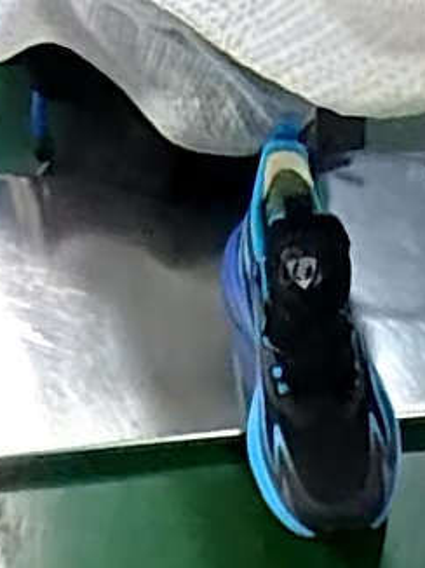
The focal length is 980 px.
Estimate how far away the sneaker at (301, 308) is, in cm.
61.0
